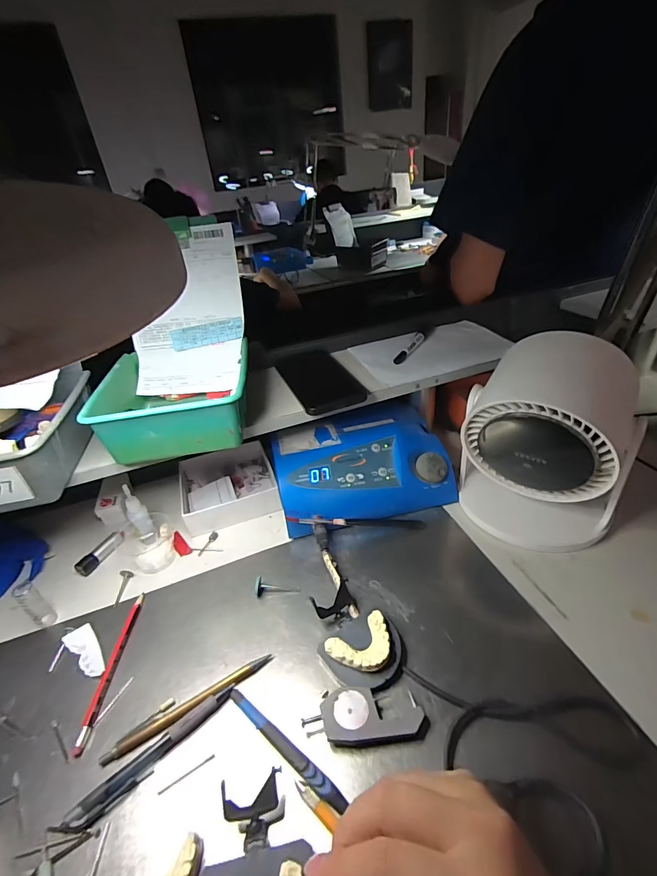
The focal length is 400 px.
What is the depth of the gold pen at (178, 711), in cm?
34.4
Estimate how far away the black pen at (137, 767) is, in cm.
31.3
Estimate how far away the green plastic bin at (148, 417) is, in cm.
47.1
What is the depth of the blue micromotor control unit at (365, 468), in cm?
54.5
